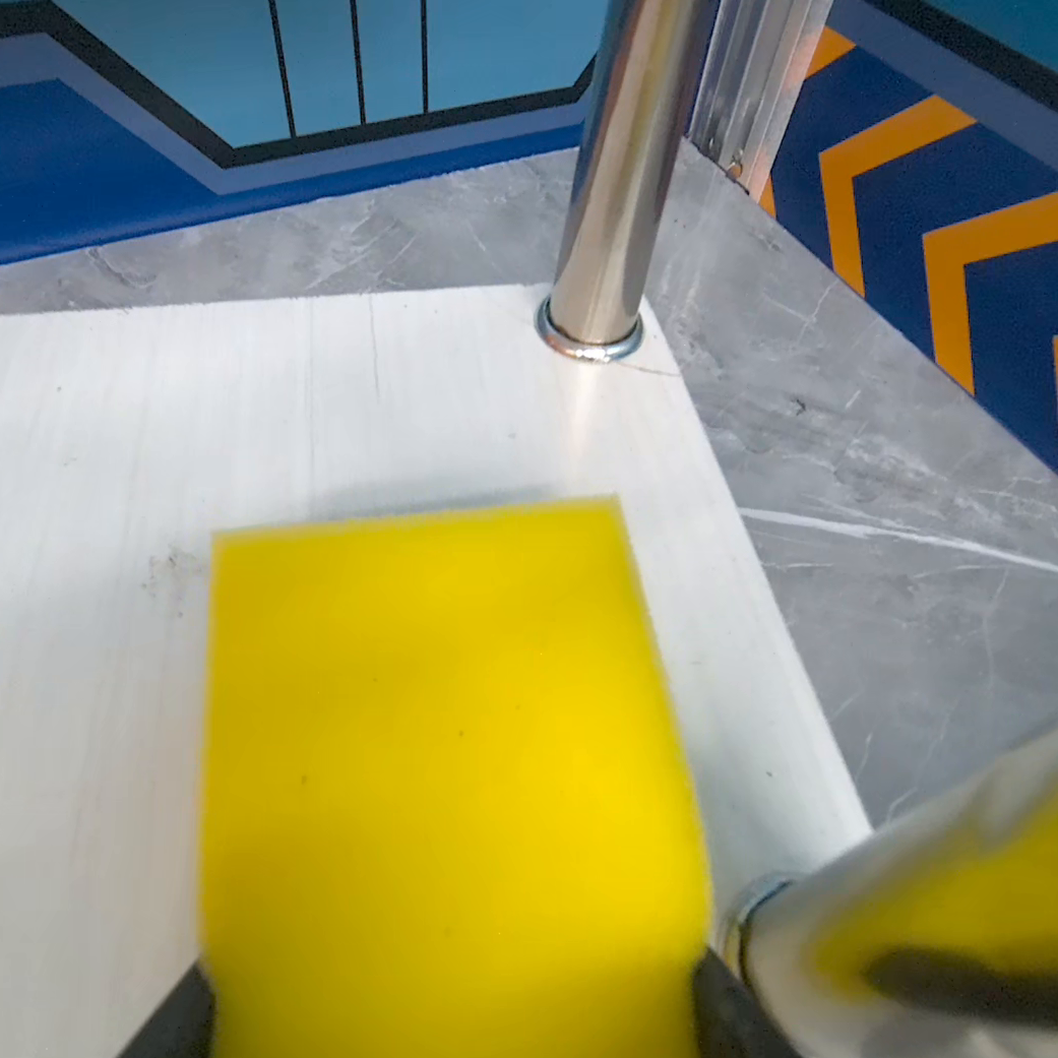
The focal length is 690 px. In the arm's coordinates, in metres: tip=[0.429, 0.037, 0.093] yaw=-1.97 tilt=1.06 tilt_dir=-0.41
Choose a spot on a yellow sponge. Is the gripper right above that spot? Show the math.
Yellow sponge: at (453, 857)
Going straight down, the gripper lands at: (460, 981)
Error right in the image ≈ -0.001 m
Error up in the image ≈ 0.013 m
Image right, in the arm's axes = (cos(yaw), sin(yaw)) = (cos(-1.97), sin(-1.97)) = (-0.389, -0.921)
Image up, in the arm's axes = (-sin(yaw), cos(yaw)) = (0.921, -0.389)
Move = error right × image right + error up × image up = -0.001 × (-0.389, -0.921) + 0.013 × (0.921, -0.389) = (0.012, -0.004) m
Goal = tip + move = (0.429, 0.037) + (0.012, -0.004) = (0.441, 0.033) m
Distance to move = √(0.012² + (-0.004)²) = 0.013 m
Lined up (within 0.02 m)? 0.013 < 0.02, so yes
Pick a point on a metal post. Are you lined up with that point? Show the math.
Metal post: at (643, 129)
Going straight down, the gripper lands at: (460, 981)
Error right in the image ≈ 0.040 m
Error up in the image ≈ 0.150 m
Image right, in the arm's axes = (cos(yaw), sin(yaw)) = (cos(-1.97), sin(-1.97)) = (-0.389, -0.921)
Image up, in the arm's axes = (-sin(yaw), cos(yaw)) = (0.921, -0.389)
Move = error right × image right + error up × image up = 0.040 × (-0.389, -0.921) + 0.150 × (0.921, -0.389) = (0.123, -0.095) m
Goal = tip + move = (0.429, 0.037) + (0.123, -0.095) = (0.552, -0.058) m
Distance to move = √(0.123² + (-0.095)²) = 0.155 m
Lined up (within 0.02 m)? 0.155 ≥ 0.02, so no
